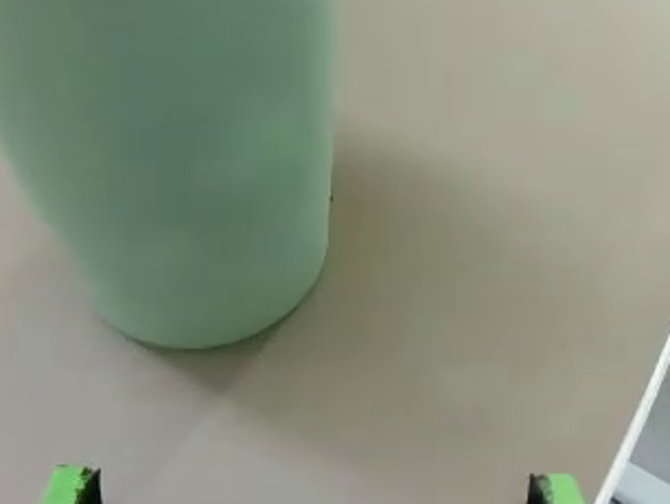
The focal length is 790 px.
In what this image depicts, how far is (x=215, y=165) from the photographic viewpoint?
0.131m

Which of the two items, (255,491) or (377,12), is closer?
(255,491)

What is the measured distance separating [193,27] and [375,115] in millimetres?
128

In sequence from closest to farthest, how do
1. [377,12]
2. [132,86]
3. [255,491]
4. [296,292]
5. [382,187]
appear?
1. [132,86]
2. [255,491]
3. [296,292]
4. [382,187]
5. [377,12]

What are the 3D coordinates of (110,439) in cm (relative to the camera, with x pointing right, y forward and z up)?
(-5.0, 16.9, -4.2)

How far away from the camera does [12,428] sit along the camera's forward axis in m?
0.170

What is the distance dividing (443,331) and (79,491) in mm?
93

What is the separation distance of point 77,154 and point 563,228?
5.09 inches

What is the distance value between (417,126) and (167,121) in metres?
0.120

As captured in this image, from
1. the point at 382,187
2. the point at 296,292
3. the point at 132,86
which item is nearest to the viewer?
the point at 132,86

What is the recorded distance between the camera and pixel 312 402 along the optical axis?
17.4 centimetres

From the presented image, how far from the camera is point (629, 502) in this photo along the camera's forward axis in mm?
1035

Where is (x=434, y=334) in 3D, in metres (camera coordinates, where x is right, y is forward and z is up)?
(0.024, 0.184, -0.019)

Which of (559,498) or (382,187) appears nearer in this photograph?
(559,498)

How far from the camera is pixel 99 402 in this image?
6.87 inches

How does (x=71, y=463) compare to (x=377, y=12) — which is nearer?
(x=71, y=463)

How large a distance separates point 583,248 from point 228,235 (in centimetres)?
9.8

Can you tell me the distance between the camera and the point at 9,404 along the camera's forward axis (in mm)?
174

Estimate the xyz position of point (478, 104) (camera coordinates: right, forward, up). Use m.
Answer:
(0.043, 0.231, 0.044)

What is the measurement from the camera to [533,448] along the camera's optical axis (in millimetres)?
166

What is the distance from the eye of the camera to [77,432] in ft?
0.557

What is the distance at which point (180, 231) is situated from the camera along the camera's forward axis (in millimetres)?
142

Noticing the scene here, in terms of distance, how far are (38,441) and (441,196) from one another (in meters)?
0.119
